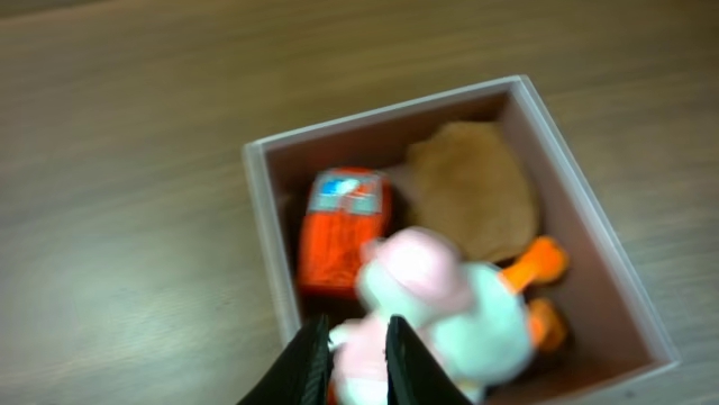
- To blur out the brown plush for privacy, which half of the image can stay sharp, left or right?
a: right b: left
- b: left
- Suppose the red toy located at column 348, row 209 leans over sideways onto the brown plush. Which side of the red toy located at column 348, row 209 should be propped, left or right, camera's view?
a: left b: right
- b: right
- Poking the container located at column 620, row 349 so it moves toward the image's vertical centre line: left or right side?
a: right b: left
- a: right
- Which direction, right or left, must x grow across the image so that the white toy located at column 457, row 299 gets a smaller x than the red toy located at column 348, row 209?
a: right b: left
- b: left
